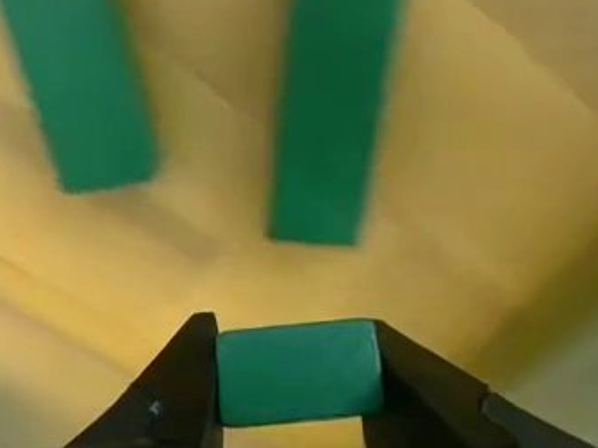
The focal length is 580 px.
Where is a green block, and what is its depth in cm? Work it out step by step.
Location: (291, 373)
Opposite edges: (219, 380), (381, 367)
Apparent size = √((381 − 219)² + (380 − 367)²) = 163 px
Actual size ≈ 2.4 cm
Distance = focal length × actual size ÷ apparent size = 580 × 2.4 ÷ 163 = 8.5 cm
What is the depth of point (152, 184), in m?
0.162
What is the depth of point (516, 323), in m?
0.173
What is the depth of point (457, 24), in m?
0.137
